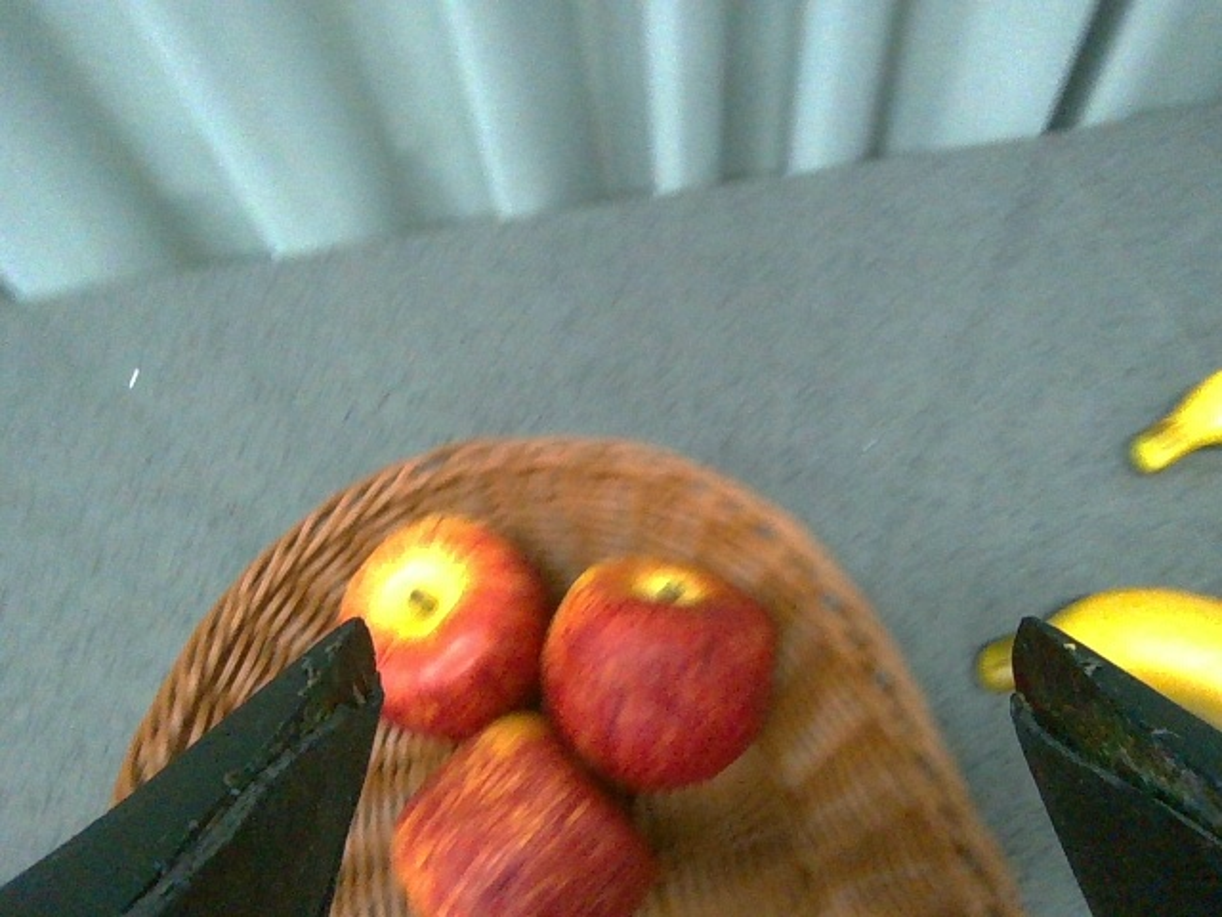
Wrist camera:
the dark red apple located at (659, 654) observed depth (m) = 0.207
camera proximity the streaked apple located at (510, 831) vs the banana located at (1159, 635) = streaked apple
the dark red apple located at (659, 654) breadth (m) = 0.067
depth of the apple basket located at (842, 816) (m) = 0.229
